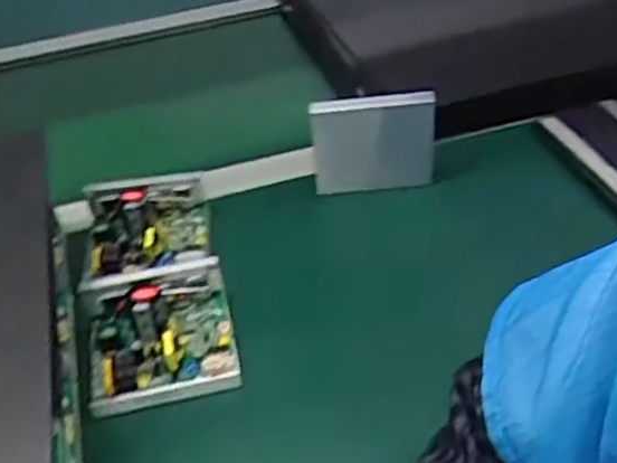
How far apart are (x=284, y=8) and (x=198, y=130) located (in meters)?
0.222

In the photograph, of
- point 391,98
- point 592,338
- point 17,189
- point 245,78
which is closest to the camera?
point 592,338

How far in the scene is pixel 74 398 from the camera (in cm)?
55.3

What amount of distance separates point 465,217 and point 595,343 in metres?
0.446

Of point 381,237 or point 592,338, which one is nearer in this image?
point 592,338

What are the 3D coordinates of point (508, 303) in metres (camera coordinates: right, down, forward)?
(0.114, 0.041, 0.431)

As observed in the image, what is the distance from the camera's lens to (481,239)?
2.608ft

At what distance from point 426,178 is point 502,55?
0.231 meters

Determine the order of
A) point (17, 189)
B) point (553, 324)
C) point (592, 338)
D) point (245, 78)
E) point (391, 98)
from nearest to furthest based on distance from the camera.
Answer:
1. point (592, 338)
2. point (553, 324)
3. point (17, 189)
4. point (391, 98)
5. point (245, 78)

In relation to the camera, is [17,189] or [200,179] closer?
[17,189]

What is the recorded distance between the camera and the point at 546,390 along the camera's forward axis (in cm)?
36.5

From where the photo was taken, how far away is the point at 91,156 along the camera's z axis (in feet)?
3.585

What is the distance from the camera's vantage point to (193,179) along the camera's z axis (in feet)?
2.331

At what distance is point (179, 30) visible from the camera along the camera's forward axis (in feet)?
3.476

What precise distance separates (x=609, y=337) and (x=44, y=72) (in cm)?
91.1

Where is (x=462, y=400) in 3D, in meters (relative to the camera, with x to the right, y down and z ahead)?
(0.089, 0.099, 0.438)

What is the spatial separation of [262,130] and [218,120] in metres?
0.064

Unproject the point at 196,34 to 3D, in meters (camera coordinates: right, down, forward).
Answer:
(-0.164, -0.288, 1.081)

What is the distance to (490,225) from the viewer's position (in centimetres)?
78.1

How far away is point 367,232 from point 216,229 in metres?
0.158

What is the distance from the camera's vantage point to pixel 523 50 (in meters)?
0.877

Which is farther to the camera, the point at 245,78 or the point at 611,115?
the point at 245,78

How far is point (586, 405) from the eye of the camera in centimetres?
34.0
